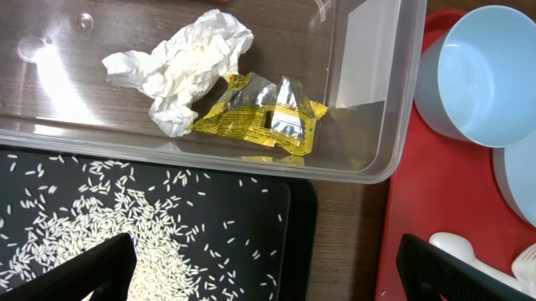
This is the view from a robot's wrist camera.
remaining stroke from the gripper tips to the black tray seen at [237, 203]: 11.7 cm
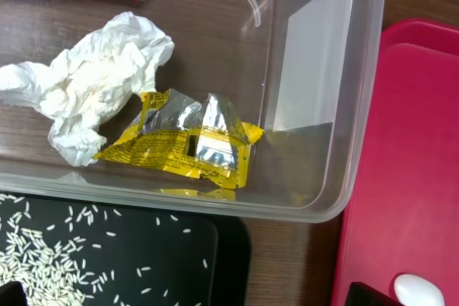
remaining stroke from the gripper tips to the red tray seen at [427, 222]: 16.5 cm
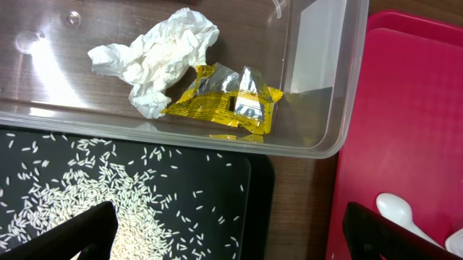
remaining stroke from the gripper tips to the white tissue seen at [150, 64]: 12.6 cm
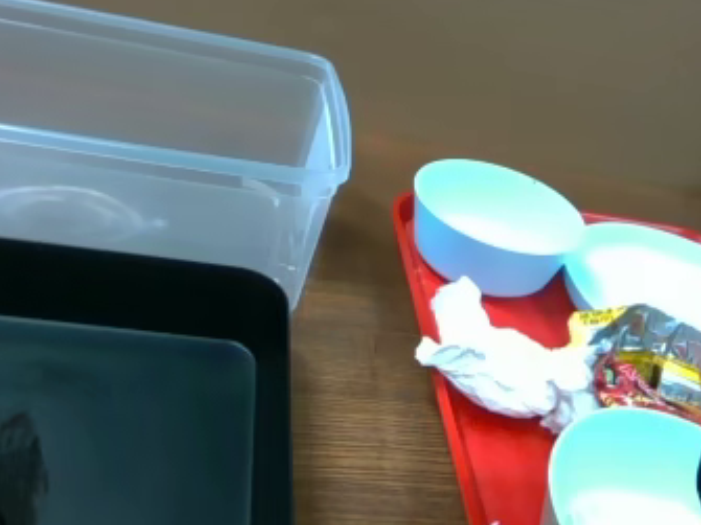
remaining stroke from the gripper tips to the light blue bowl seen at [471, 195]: 36.2 cm
